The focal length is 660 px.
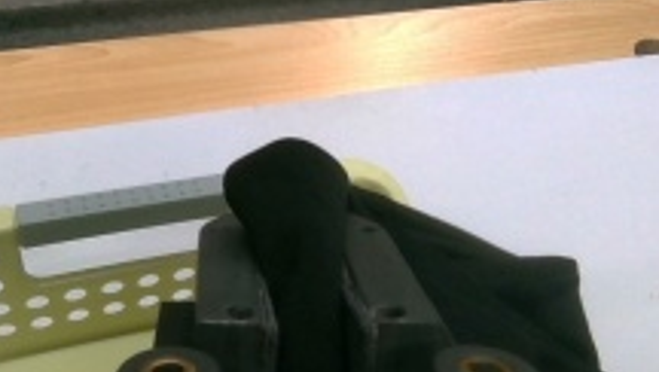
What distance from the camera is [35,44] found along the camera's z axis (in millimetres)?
1250

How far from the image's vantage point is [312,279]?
0.303 feet

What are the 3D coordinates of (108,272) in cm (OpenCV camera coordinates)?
(-8.7, 3.4, 25.1)

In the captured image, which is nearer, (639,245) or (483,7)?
(639,245)

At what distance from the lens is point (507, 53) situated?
0.524 m

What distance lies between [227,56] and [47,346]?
0.812ft

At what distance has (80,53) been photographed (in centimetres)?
42.1

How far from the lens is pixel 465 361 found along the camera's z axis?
0.075 m

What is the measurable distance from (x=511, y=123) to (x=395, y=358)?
0.380 m

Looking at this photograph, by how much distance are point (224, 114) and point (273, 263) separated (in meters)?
0.301

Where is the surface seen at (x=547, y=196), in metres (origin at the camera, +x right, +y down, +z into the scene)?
(0.123, 0.007, 0.407)

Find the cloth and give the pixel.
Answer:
[291,190]

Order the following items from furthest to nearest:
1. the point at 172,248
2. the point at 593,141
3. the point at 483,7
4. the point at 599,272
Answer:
the point at 483,7 → the point at 593,141 → the point at 599,272 → the point at 172,248

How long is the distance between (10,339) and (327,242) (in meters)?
0.209

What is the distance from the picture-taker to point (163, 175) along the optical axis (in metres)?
0.348

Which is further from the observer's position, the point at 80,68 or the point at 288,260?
the point at 80,68

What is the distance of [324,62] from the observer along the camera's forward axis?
469 millimetres

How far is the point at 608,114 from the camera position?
46.7 centimetres
